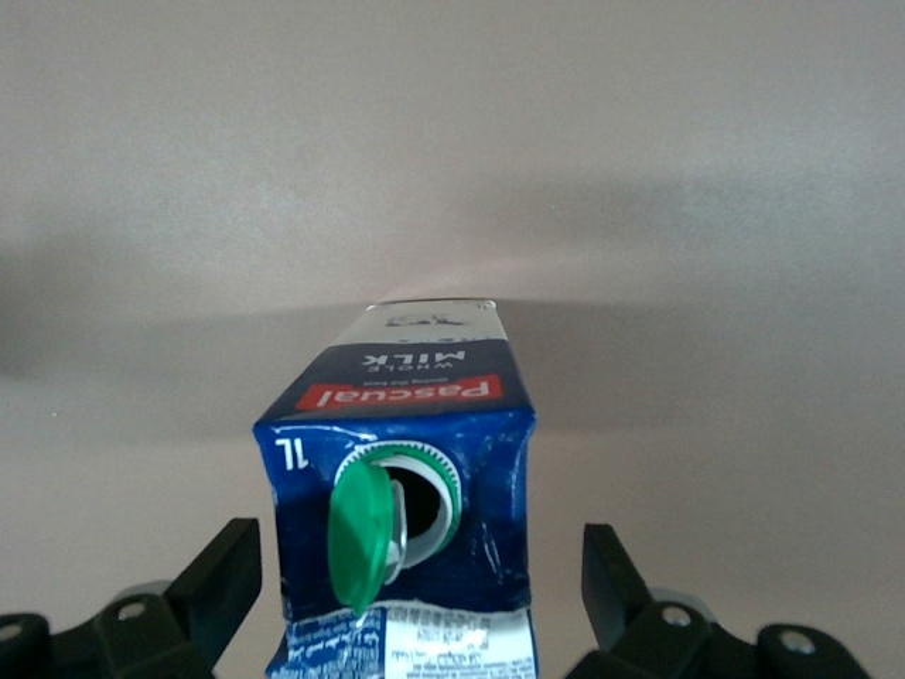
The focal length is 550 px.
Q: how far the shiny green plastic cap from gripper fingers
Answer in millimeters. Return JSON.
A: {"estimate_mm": 52}
